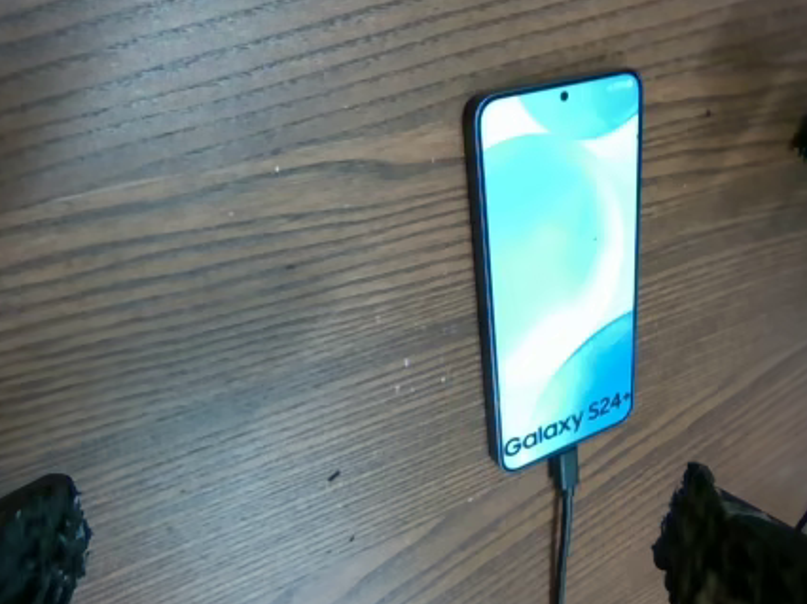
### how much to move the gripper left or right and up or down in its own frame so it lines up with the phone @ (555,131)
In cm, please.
It's 6.1 cm to the right and 2.8 cm up in the gripper's frame.

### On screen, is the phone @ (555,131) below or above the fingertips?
In the image, the phone @ (555,131) is above the fingertips.

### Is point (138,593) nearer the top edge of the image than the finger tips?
No.

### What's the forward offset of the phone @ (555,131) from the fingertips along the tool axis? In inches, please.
Looks like 6.0 in.

